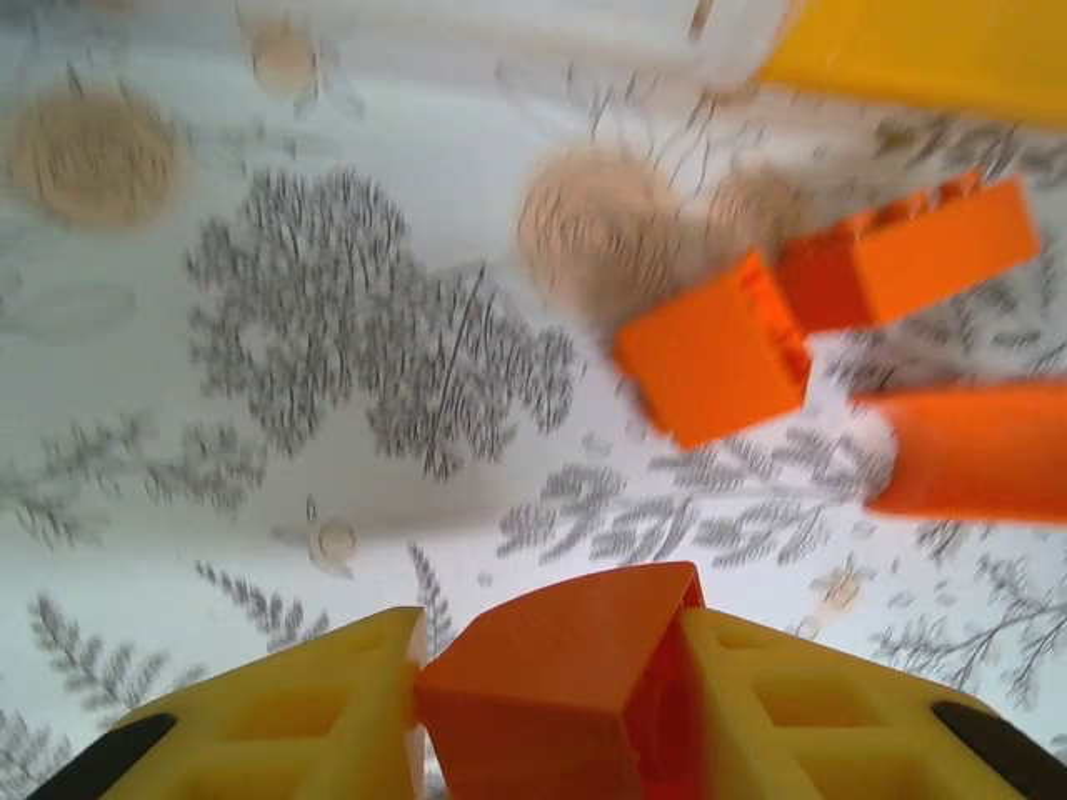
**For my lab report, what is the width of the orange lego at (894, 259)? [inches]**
~1 inch.

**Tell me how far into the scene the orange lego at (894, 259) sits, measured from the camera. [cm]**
~14 centimeters.

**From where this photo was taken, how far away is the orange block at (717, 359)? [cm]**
~13 centimeters.

